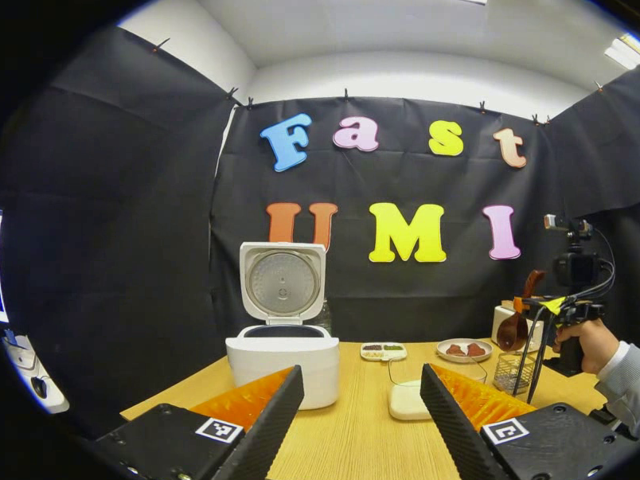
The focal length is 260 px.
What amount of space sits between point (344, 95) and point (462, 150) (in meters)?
0.715

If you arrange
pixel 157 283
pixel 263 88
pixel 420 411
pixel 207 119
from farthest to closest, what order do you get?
pixel 263 88
pixel 207 119
pixel 157 283
pixel 420 411

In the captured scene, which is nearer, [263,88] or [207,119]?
[207,119]

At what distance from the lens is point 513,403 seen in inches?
2.52

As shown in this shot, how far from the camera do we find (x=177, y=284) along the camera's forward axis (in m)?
0.898

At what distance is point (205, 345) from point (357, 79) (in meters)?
1.756

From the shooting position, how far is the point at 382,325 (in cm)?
96.0

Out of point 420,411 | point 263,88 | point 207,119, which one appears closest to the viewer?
point 420,411

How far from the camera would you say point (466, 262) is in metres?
0.923

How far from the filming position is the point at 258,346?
397 mm

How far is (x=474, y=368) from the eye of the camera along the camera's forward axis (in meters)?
0.521

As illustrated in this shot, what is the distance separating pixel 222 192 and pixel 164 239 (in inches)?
15.94

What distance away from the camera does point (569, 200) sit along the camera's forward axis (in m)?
0.733

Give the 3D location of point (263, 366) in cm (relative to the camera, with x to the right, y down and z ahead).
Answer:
(-10.8, 24.0, 38.1)

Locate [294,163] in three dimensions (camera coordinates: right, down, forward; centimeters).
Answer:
(-13.3, -40.3, 114.2)

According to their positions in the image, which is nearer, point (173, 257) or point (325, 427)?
point (325, 427)

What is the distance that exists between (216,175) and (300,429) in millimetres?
1217

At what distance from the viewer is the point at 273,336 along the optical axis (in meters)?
0.636

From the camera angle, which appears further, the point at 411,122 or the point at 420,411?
the point at 411,122

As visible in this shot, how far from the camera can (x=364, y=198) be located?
42.02 inches

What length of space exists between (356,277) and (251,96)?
52.22 inches

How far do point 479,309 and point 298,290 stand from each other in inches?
29.82

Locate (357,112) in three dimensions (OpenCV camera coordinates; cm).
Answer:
(15.2, -74.4, 114.6)
